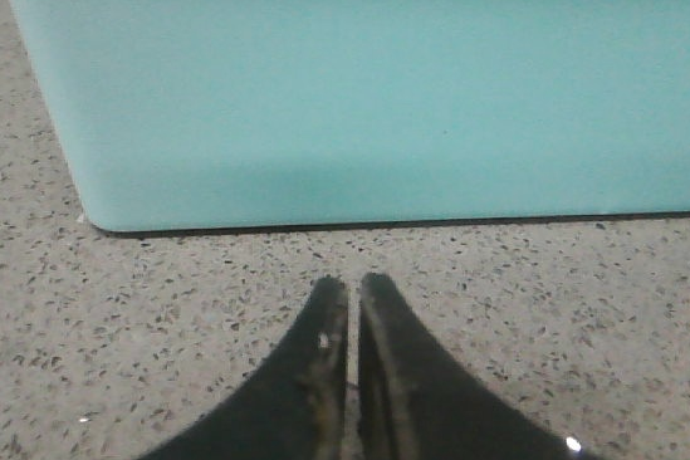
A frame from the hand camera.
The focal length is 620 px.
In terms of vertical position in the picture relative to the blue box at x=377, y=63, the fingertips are further down.
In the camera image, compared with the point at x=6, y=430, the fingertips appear higher.
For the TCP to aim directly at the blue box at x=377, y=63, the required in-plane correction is 0.8 cm right and 4.2 cm up.
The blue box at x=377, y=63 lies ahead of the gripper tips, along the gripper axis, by 6.5 cm.
